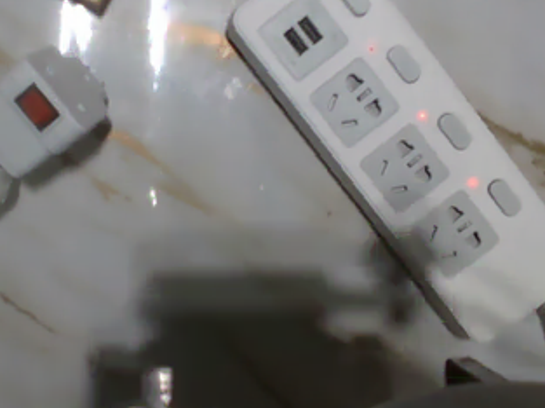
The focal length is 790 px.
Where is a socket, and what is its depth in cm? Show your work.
Pixel: (406, 170)
Opposite edges: (385, 142), (424, 195)
Apparent size = √((424 - 385)² + (195 - 142)²) = 66 px
True size ≈ 3.3 cm
Distance = focal length × true size / apparent size = 790 × 3.3 / 66 = 39.5 cm
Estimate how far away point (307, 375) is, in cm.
43.5
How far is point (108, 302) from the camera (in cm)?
42.9
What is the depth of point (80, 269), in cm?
42.7
